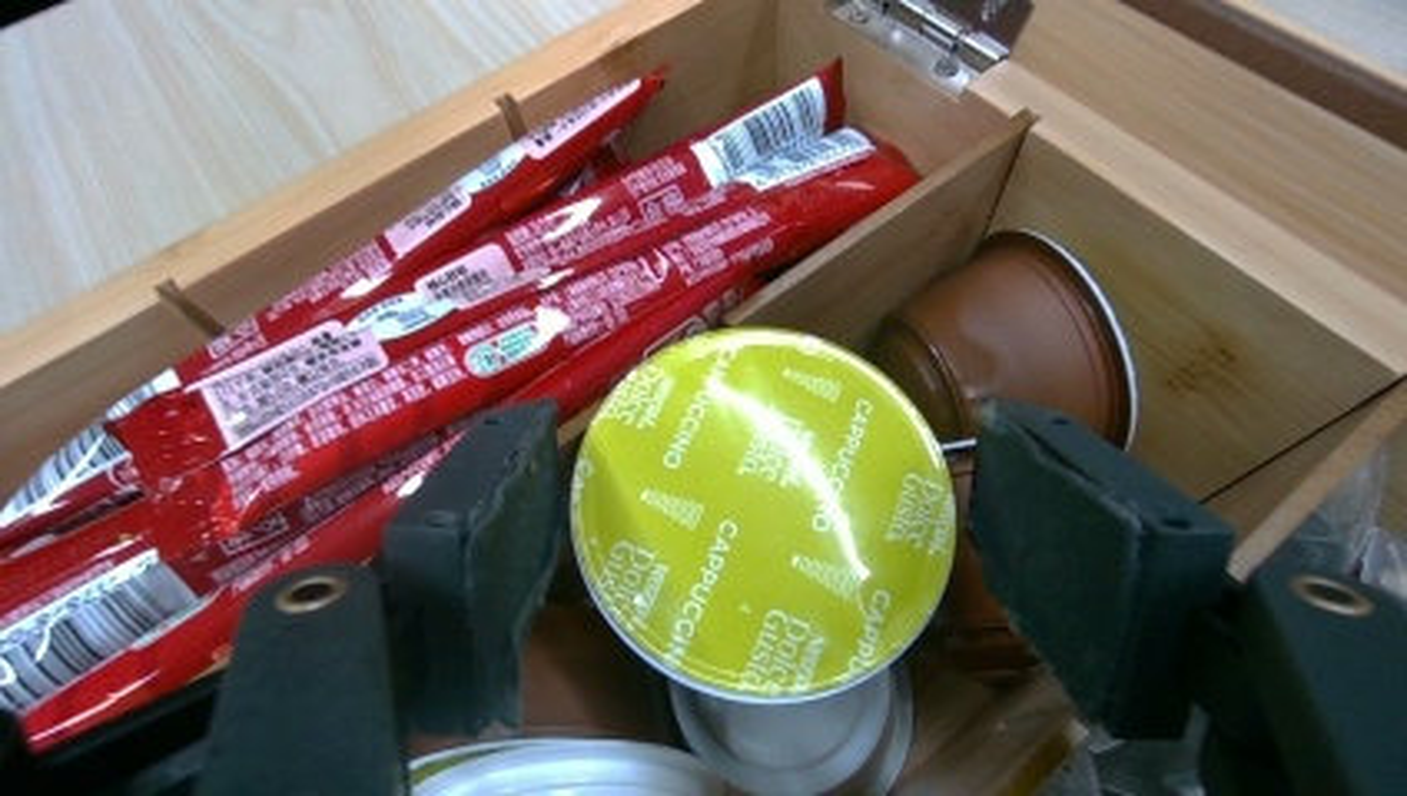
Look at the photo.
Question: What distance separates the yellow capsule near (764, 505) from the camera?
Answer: It's 98 mm away.

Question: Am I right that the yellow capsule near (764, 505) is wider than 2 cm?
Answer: yes

